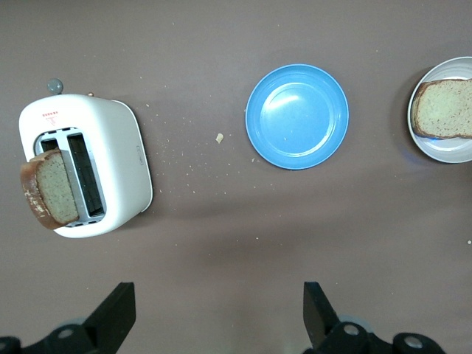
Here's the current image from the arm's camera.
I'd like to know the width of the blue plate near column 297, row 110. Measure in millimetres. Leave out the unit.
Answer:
198
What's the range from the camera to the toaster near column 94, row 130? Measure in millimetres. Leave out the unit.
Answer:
423
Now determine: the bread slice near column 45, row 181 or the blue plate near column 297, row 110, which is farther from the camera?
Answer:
blue plate
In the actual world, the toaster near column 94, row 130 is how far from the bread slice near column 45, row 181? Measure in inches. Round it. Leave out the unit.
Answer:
4
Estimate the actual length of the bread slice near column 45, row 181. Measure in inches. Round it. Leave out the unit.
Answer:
4
